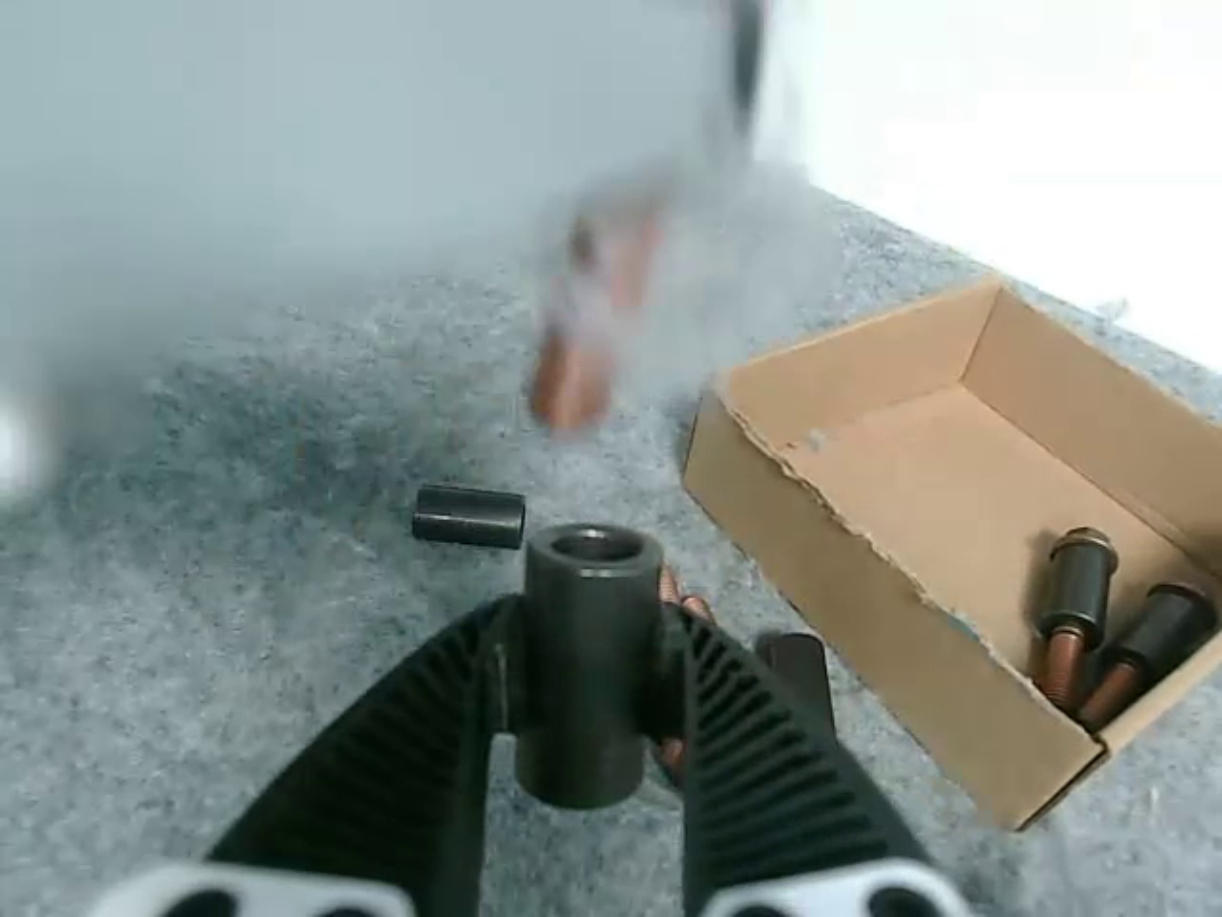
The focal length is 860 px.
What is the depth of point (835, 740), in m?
0.097
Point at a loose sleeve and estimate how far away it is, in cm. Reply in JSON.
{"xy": [468, 516], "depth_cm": 28.7}
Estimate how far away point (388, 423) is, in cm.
32.2
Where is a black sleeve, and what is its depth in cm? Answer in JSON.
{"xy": [589, 593], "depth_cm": 11.3}
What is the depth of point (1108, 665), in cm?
28.0
